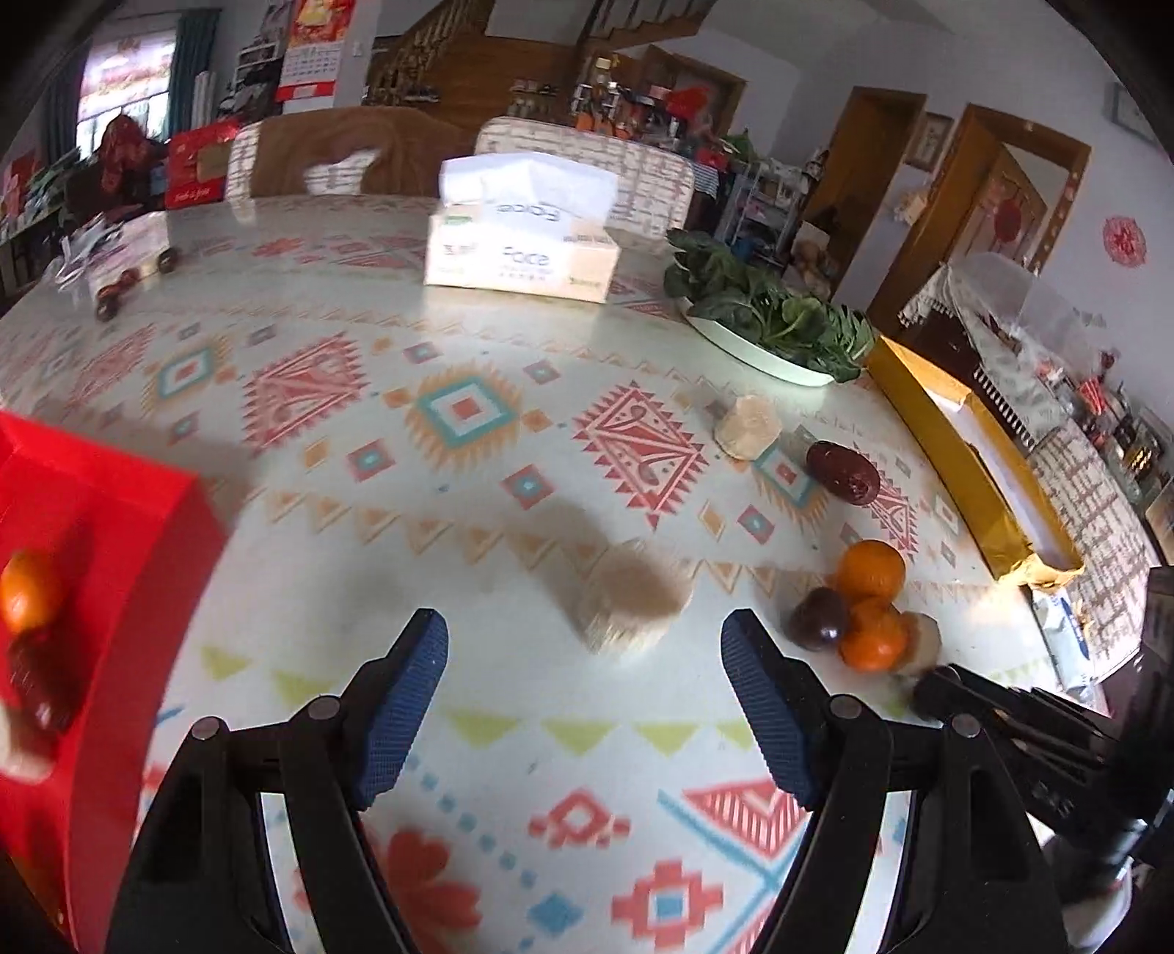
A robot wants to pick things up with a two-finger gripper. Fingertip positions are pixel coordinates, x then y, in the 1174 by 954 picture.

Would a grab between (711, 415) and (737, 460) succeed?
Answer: Yes

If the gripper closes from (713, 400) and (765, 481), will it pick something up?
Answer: Yes

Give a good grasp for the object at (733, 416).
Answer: [[705, 413], [781, 464]]

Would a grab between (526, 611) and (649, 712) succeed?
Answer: No

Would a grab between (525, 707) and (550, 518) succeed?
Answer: No

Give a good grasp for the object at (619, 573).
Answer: [[561, 574], [681, 659]]

